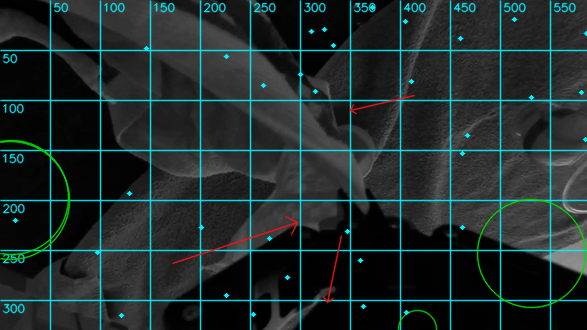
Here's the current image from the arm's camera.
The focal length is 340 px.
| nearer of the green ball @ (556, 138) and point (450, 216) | The green ball @ (556, 138). |
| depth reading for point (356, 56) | 30.4 centimetres. |
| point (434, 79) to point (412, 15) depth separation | 5.0 centimetres. |
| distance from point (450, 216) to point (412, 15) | 30.7 centimetres. |
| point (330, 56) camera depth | 31.0 centimetres. |
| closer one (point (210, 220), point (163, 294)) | Point (210, 220). |
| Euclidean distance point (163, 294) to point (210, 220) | 15.7 centimetres. |
